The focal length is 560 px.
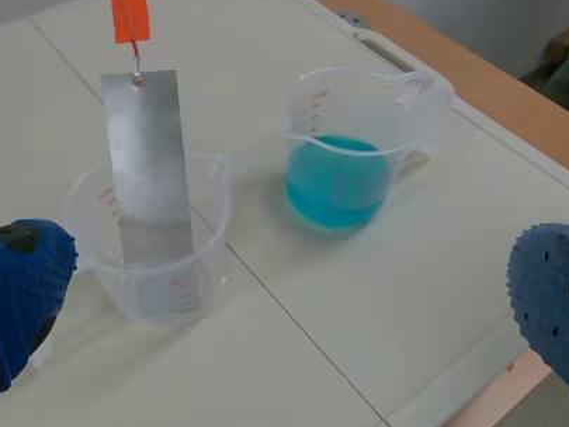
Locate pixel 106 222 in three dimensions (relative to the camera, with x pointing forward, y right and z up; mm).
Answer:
(351, -116, -6)

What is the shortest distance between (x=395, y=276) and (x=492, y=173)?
0.142 m

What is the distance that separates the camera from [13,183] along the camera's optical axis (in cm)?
41.5

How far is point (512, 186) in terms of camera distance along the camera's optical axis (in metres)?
0.463

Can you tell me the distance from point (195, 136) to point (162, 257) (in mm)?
181

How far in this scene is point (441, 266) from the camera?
404mm

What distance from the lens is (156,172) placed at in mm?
293

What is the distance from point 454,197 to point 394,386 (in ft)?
0.572

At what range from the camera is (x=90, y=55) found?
0.526 m

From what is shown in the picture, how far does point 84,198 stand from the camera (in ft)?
1.099

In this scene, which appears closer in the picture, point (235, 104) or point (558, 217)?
point (558, 217)

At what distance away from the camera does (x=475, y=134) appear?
50.3 cm

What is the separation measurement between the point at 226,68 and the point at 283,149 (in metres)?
0.122

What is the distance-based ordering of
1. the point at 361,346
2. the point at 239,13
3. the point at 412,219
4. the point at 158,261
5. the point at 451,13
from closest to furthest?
the point at 158,261 → the point at 361,346 → the point at 412,219 → the point at 239,13 → the point at 451,13

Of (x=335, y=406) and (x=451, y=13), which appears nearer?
(x=335, y=406)

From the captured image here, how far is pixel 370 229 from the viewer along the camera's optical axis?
0.420 m

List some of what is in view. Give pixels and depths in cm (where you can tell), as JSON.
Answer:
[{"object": "solution", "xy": [337, 179], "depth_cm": 37.9}, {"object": "plate", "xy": [149, 169]}, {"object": "handle", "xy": [131, 17]}]

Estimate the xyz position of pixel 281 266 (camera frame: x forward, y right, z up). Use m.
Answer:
(0.391, -0.002, -0.037)
